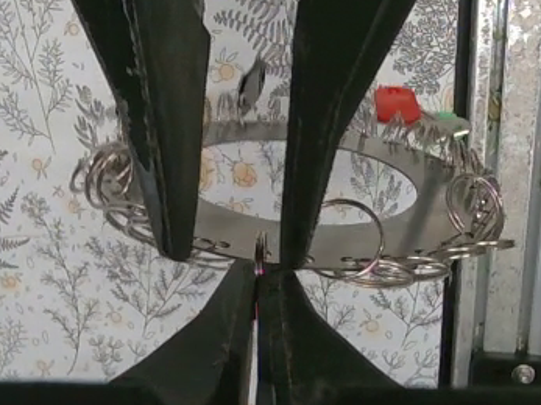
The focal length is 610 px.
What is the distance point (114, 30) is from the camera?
0.333 ft

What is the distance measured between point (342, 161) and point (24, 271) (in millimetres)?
272

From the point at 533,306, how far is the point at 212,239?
1.061 feet

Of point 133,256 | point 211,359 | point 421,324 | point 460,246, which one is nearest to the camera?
point 211,359

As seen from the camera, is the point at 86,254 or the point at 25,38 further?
the point at 86,254

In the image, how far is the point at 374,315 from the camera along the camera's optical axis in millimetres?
439

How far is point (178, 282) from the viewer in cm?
46.3

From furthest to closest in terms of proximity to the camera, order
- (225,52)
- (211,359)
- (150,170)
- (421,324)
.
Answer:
1. (421,324)
2. (225,52)
3. (150,170)
4. (211,359)

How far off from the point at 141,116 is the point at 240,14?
1.003 ft

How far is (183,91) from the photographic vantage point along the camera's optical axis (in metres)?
0.125

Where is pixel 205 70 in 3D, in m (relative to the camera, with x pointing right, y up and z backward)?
(-0.015, 0.031, -0.141)

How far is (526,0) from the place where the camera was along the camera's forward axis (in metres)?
0.362

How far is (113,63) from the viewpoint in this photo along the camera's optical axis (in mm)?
106

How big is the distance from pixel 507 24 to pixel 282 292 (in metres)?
0.315

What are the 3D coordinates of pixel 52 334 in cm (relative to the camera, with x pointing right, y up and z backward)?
(-18.0, -10.9, -50.0)

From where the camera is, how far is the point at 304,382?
0.076 m

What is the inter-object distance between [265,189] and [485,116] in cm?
15.4

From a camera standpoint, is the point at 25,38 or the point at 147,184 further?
the point at 25,38

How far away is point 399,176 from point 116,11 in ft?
1.075

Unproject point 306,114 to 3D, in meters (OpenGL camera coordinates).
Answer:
(0.006, 0.015, -0.106)

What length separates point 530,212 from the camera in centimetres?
39.6

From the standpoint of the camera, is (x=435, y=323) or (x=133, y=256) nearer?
(x=435, y=323)

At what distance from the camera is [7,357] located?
516mm
